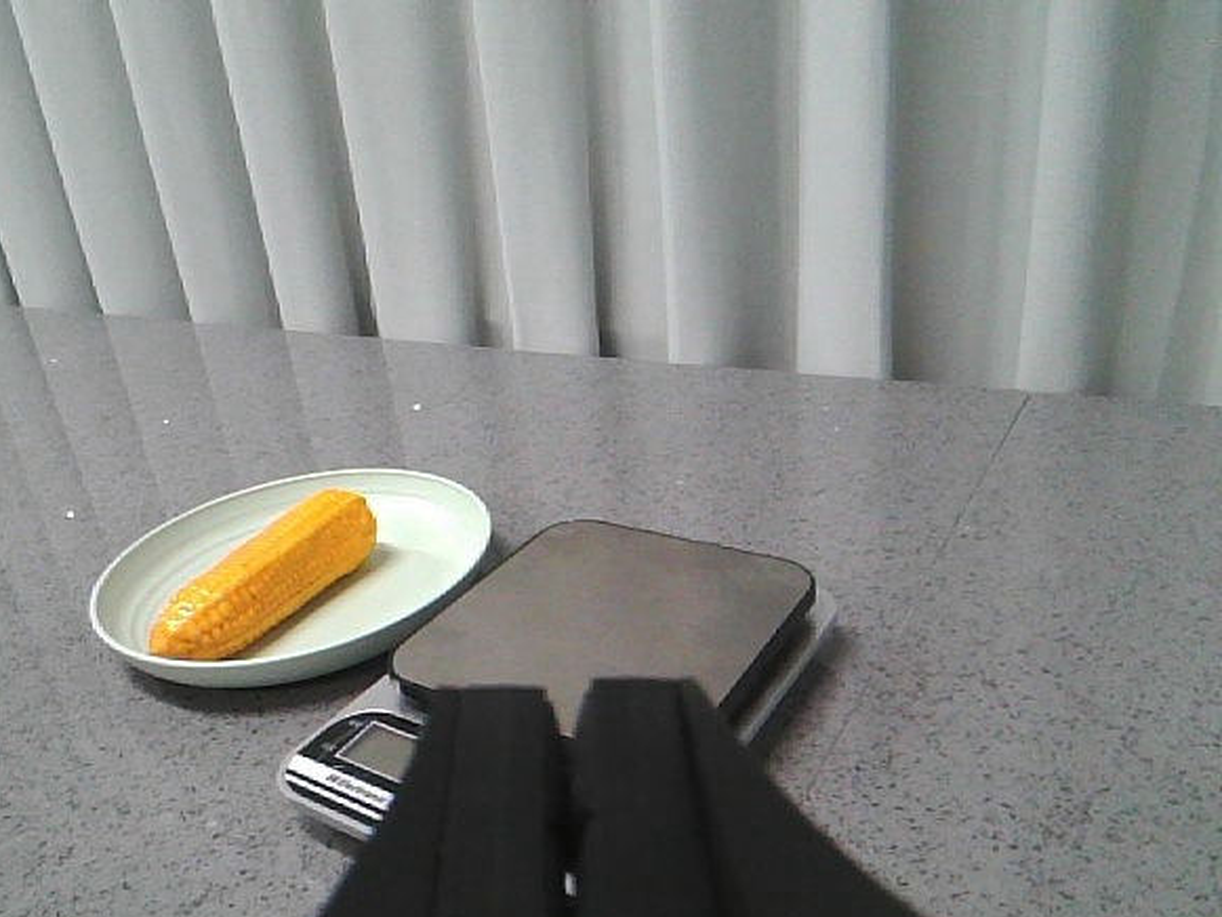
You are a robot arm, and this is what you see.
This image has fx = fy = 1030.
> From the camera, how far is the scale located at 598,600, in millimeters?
Close to 443 mm.
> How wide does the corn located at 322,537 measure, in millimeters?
Just about 42 mm.
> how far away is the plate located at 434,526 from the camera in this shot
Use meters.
The depth is 0.576 m.
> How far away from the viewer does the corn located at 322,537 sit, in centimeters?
Somewhere near 52.7 cm.
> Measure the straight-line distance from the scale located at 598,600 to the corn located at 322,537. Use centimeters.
Around 16.1 cm, point to point.
